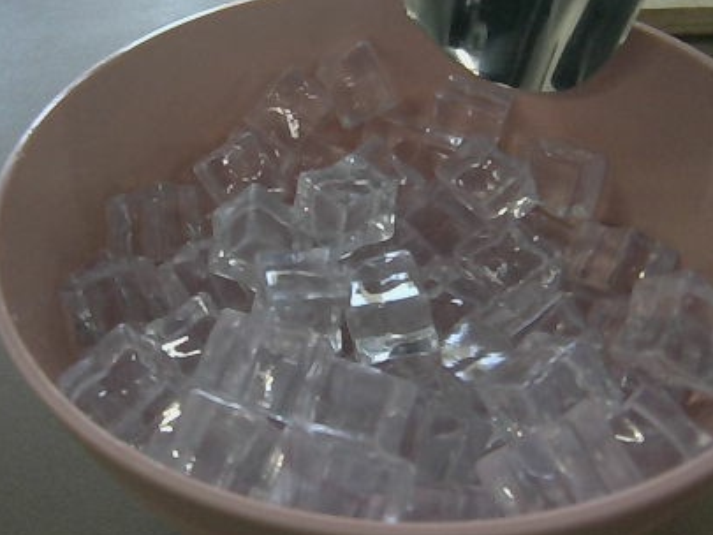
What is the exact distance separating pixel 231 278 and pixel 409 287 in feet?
0.17

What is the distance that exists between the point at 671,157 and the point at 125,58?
0.545 feet

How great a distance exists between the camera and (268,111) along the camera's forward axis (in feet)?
0.92

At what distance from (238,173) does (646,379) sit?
0.448 feet

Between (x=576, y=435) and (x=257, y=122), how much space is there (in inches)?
5.94

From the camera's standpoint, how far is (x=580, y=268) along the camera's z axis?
24.9cm

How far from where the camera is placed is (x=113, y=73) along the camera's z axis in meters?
0.24

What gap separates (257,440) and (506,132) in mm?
149

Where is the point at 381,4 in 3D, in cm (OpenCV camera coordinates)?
(0.9, -9.1, 28.0)

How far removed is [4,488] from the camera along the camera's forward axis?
246 millimetres

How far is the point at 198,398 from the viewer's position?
0.614 feet

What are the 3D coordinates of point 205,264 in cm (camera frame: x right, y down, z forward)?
(-4.4, -0.1, 23.5)

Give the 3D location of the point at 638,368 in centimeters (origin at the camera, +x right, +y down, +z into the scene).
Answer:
(7.0, 2.5, 21.1)

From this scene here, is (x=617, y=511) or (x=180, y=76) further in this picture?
(x=180, y=76)

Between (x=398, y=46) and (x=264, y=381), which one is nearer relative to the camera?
(x=264, y=381)

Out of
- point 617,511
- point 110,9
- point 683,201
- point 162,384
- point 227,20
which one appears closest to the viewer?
point 617,511

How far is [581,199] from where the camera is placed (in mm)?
262

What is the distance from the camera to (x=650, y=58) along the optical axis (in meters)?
0.25

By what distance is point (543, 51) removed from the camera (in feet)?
0.82

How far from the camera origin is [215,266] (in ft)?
0.77

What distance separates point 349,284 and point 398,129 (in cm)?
7.7

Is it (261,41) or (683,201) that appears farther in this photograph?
(261,41)

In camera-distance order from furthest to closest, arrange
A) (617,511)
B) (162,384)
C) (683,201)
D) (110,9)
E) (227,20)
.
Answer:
(110,9)
(227,20)
(683,201)
(162,384)
(617,511)
